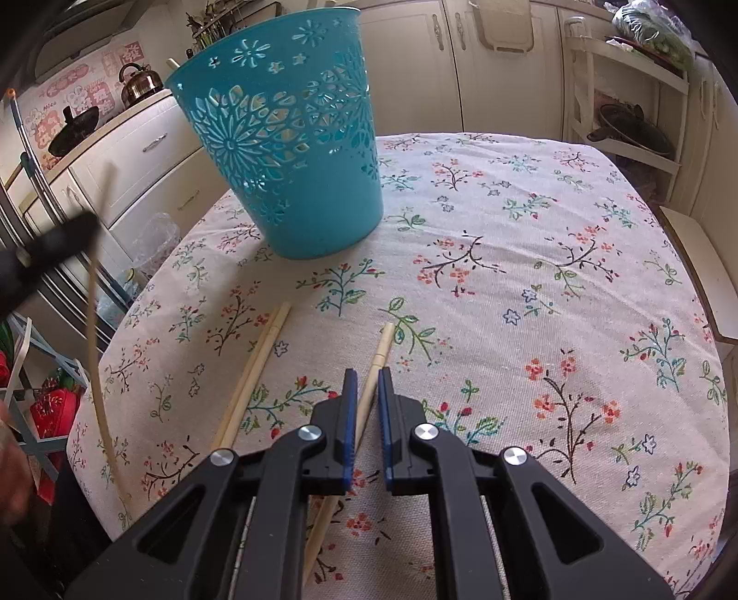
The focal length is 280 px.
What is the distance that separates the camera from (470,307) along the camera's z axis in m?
0.145

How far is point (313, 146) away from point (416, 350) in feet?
0.398

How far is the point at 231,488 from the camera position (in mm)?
55

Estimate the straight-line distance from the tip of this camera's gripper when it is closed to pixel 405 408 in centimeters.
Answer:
3.6

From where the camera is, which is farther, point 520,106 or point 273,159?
point 520,106

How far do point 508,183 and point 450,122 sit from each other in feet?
2.791

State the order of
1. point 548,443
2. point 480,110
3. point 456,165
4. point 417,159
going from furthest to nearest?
1. point 480,110
2. point 417,159
3. point 456,165
4. point 548,443

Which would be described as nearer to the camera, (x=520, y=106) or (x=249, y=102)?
(x=249, y=102)

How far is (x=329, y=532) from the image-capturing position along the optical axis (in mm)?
89

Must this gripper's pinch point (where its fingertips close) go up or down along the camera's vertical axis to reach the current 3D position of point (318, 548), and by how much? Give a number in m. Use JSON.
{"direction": "down", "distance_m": 0.062}

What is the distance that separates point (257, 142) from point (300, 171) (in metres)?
0.031

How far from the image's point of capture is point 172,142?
0.861m

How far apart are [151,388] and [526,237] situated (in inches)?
11.30

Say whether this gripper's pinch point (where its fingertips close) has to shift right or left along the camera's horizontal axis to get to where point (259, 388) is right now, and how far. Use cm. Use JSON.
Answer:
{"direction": "left", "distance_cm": 6.0}

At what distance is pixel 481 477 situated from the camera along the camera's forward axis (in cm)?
6.2

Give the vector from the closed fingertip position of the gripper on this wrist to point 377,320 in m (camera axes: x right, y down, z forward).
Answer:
(0.004, -0.031, 0.024)

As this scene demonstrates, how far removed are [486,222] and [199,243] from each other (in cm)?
28.1

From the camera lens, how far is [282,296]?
183 mm

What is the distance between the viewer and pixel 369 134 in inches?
6.19

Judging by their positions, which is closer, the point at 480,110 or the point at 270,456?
the point at 270,456

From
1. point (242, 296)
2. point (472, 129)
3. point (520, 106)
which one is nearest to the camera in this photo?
point (242, 296)

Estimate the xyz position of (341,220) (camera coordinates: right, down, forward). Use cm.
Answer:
(-1.8, -5.9, 18.2)

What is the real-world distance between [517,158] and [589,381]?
0.240 metres

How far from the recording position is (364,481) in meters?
0.102

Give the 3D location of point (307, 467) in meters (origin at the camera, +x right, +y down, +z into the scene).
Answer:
(-0.016, 0.043, 0.067)

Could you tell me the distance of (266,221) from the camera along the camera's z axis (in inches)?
7.00

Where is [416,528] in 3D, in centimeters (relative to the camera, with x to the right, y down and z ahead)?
(1.8, 8.5, 8.4)
